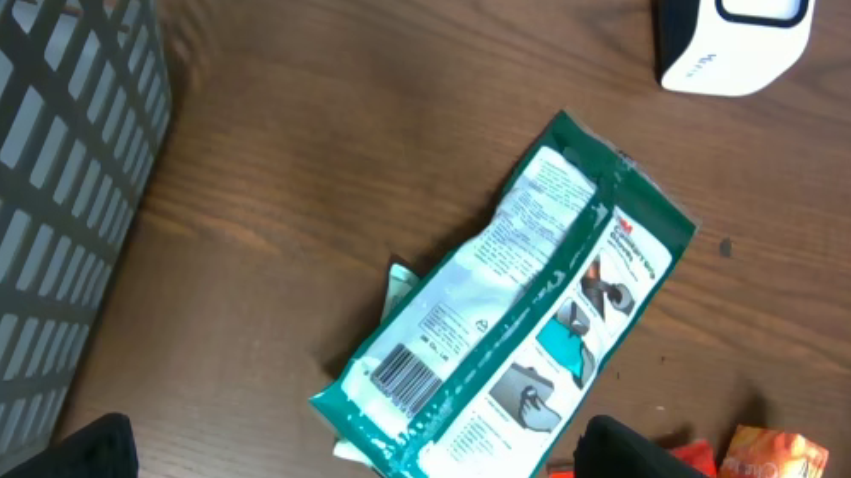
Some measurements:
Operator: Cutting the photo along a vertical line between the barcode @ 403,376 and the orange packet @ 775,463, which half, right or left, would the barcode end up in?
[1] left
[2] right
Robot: 1
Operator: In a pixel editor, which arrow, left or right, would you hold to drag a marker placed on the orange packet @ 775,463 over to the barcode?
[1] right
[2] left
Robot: 2
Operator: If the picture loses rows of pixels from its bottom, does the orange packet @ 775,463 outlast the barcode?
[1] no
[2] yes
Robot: 1
